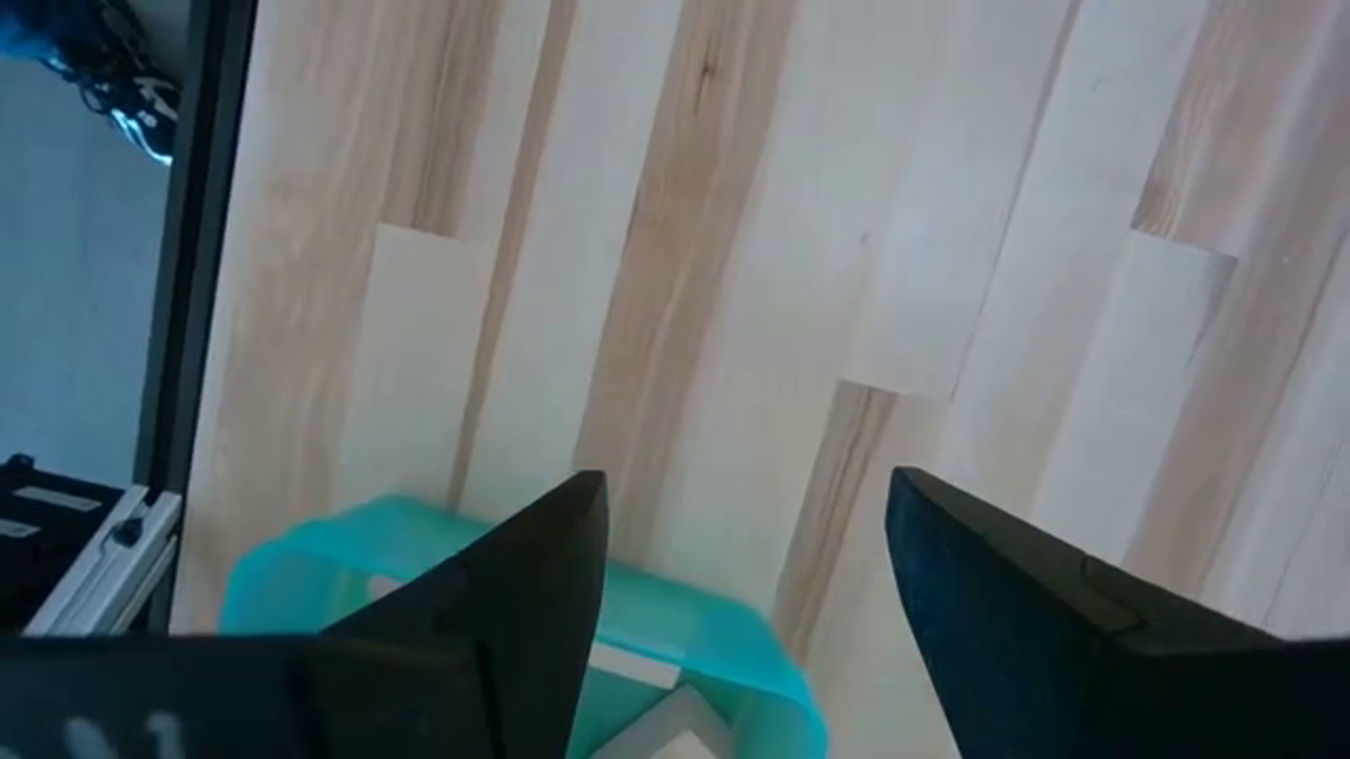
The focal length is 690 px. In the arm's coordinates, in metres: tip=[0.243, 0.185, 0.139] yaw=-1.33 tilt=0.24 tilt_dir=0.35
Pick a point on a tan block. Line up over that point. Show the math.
Tan block: pixel (659, 724)
Spot straight below the gripper: (720, 386)
Offset right in the picture ~ -0.021 m
Offset up in the picture ~ -0.129 m
Picture right, in the arm's axes = (cos(yaw), sin(yaw)) = (cos(-1.33), sin(-1.33)) = (0.238, -0.971)
Picture up, in the arm's axes = (-sin(yaw), cos(yaw)) = (0.971, 0.238)
Move = offset right * picture right + offset up * picture up = -0.021 * (0.238, -0.971) + (-0.129) * (0.971, 0.238) = (-0.130, -0.010) m
New position = tip + move = (0.243, 0.185) + (-0.130, -0.010) = (0.113, 0.175) m
Distance to move = sqrt((-0.130)**2 + (-0.010)**2) = 0.130 m
Already lined up (within 0.02 m)? 0.130 >= 0.02, so no
